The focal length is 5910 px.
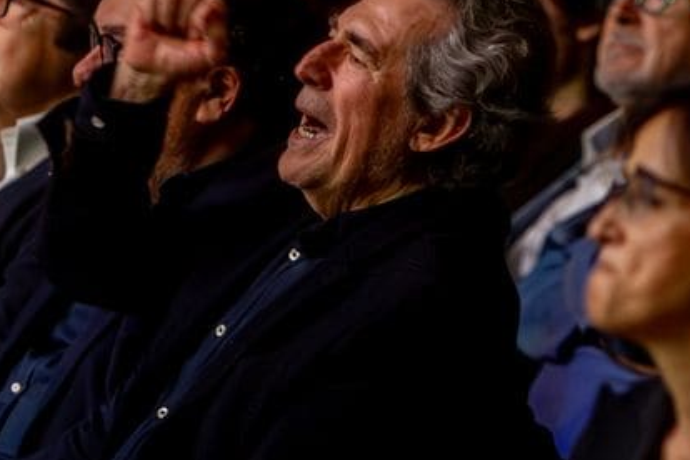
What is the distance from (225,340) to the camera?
733 centimetres

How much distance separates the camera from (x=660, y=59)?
9.35 meters

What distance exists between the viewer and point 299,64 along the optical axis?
24.9 feet

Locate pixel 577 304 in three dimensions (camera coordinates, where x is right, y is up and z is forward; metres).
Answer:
(0.34, -0.11, 8.65)

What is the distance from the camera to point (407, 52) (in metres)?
7.41

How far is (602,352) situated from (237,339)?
1.37 meters

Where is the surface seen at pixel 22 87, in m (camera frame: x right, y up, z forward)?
(-0.48, 0.21, 8.82)

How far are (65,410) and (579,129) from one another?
2034 millimetres

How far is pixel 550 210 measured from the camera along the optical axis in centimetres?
929

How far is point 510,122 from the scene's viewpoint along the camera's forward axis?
736 cm

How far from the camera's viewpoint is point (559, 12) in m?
9.77

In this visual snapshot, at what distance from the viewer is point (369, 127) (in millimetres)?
7318

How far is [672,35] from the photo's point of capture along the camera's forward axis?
937 centimetres

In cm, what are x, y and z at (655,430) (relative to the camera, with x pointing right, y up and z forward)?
(32, -20, 600)

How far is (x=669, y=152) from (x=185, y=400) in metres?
1.48

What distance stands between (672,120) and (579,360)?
2.80m
